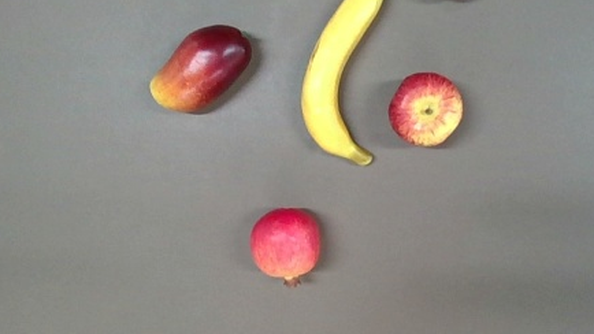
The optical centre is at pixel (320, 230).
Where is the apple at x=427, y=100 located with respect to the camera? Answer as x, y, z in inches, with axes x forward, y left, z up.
(20.4, -4.1, 5.0)
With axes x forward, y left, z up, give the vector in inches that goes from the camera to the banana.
(21.2, -1.3, 8.6)
